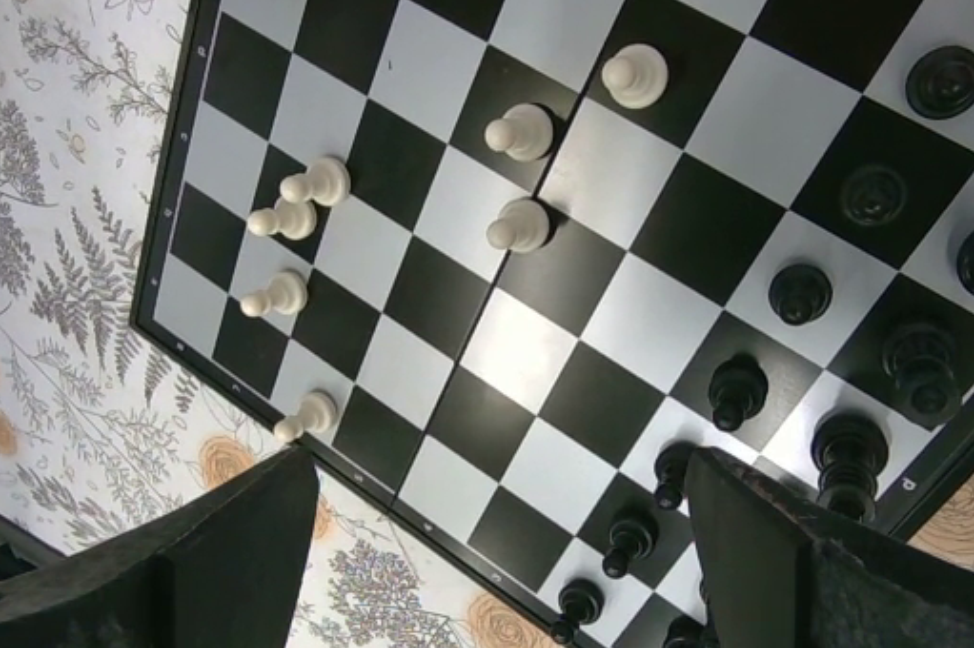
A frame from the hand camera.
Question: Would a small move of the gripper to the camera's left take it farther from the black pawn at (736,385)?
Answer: yes

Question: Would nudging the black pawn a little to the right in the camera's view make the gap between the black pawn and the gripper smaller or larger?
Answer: larger

